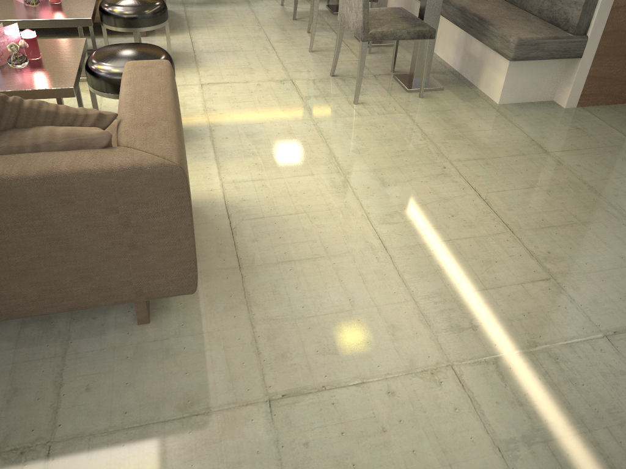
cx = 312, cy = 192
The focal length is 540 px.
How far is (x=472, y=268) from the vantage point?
6.90ft

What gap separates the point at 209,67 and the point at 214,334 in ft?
7.72

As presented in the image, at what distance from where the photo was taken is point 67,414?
151 cm

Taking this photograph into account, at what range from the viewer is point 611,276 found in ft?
6.90

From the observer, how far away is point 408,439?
150cm

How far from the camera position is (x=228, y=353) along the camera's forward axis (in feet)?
5.60

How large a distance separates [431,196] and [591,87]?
162 cm

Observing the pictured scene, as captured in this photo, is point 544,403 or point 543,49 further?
point 543,49

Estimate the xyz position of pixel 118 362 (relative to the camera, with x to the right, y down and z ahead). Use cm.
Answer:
(-60, 52, 166)

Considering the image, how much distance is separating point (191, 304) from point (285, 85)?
196cm

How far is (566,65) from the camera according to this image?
336 cm

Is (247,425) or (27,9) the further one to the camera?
(27,9)

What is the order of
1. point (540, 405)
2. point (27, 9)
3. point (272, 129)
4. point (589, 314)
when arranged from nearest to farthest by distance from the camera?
point (540, 405), point (589, 314), point (272, 129), point (27, 9)

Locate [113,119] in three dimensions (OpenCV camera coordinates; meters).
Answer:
(-0.61, -0.22, 1.65)

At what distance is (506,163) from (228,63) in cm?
201

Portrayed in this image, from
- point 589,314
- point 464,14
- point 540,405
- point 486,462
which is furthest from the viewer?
point 464,14

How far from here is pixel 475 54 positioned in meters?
3.61

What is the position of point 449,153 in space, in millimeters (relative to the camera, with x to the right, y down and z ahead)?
(721, -203, 2852)

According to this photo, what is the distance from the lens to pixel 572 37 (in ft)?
10.3

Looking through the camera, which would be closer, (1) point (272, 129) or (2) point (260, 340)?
(2) point (260, 340)

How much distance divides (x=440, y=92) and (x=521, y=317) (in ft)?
6.42

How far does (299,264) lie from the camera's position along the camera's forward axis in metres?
2.07

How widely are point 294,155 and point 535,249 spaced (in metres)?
1.22
